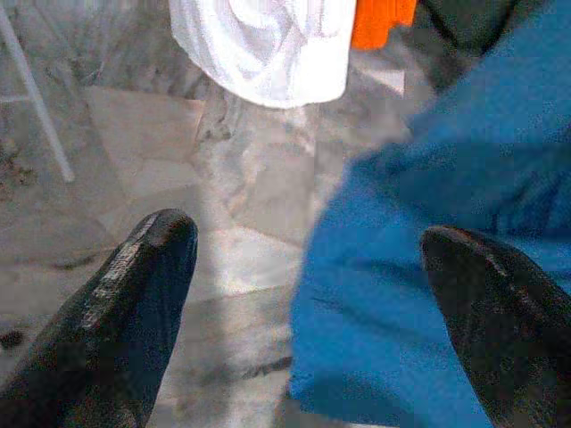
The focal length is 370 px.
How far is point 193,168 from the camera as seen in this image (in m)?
0.850

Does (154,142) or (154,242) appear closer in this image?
(154,242)

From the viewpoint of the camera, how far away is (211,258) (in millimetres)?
756

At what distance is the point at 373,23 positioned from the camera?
2.202ft

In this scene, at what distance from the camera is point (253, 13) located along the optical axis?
70.2cm

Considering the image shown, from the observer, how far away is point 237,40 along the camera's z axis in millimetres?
751

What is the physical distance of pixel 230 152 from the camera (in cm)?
87.9

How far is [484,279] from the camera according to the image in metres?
0.075

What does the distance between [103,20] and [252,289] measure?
36.35 inches

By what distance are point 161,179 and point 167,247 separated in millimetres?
803

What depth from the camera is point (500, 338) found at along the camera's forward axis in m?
0.070

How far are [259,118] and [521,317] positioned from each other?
3.012 feet

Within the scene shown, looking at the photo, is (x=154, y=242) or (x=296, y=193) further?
(x=296, y=193)

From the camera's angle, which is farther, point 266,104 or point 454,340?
point 266,104

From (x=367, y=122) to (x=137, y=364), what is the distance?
966mm

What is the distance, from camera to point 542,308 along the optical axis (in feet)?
0.206

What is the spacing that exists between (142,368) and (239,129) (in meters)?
0.885

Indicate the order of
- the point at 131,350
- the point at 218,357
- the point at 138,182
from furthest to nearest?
1. the point at 138,182
2. the point at 218,357
3. the point at 131,350

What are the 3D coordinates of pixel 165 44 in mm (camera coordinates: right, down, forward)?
(-348, -491, 1025)

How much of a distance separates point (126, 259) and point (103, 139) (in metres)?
0.916

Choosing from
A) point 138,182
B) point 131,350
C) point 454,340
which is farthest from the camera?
point 138,182

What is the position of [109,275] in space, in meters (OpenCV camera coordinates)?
(-0.032, 0.011, 0.065)

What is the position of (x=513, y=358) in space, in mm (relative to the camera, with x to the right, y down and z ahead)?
(43, 27, 66)
